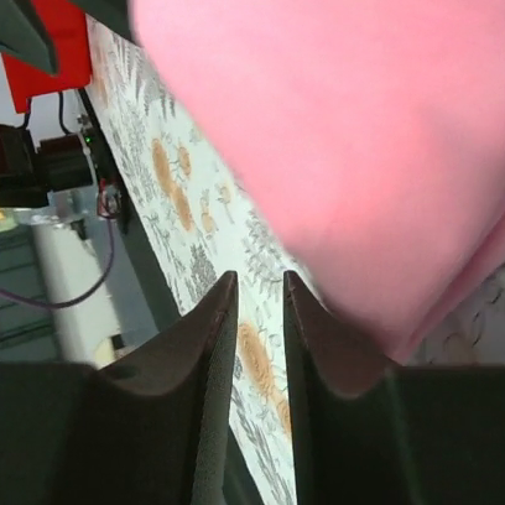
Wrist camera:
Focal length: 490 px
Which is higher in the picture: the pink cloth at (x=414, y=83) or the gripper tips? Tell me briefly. In the picture, the pink cloth at (x=414, y=83) appears higher than the gripper tips.
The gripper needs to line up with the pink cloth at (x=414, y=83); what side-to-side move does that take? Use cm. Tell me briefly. Something like 2.8 cm to the right.
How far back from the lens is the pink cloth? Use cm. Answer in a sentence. It's roughly 8.5 cm from the lens.
